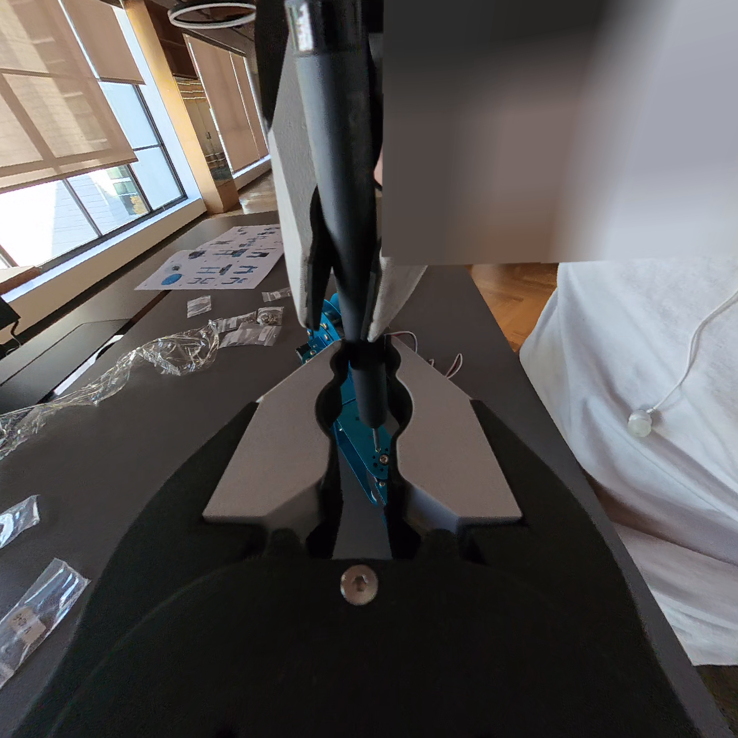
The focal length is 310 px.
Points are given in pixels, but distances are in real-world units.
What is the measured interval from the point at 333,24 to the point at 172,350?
1.548ft

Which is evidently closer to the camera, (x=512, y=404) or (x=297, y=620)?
(x=297, y=620)

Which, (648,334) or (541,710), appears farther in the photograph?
(648,334)

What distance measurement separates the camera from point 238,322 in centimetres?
49.3

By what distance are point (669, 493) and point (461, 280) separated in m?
0.395

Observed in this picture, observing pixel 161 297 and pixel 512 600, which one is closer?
pixel 512 600

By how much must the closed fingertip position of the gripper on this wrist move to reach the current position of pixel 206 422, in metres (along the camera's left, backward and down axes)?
(0.175, -0.183, 0.072)

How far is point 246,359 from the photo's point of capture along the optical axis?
16.44 inches

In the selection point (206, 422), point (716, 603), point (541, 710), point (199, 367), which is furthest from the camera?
point (199, 367)

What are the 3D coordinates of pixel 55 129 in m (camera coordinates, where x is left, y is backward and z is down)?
(3.516, -3.473, -2.684)

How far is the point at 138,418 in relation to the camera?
351mm

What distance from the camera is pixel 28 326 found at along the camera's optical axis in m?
2.970

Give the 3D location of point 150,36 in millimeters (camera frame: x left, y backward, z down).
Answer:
(3184, -4503, -4839)

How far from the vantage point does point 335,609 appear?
4.7 cm

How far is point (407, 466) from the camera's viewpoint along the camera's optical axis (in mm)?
75

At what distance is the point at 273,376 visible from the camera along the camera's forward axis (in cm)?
38.4

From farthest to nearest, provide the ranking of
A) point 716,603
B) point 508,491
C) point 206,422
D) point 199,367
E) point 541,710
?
point 199,367, point 206,422, point 716,603, point 508,491, point 541,710

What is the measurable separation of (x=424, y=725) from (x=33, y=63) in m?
5.810

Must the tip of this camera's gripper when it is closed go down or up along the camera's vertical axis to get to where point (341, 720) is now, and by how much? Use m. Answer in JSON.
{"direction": "down", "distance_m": 0.057}

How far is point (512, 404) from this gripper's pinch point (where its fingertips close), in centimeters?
21.9

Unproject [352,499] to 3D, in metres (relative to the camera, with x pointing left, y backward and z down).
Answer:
(0.014, -0.252, 0.107)

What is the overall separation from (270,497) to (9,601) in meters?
0.313

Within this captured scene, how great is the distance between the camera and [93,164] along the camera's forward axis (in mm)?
3887

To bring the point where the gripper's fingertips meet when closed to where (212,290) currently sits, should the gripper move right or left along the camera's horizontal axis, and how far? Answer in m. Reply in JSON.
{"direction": "left", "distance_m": 0.307}

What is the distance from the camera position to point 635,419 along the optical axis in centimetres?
21.8

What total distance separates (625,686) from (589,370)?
10.25 inches

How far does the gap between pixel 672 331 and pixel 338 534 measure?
268 mm
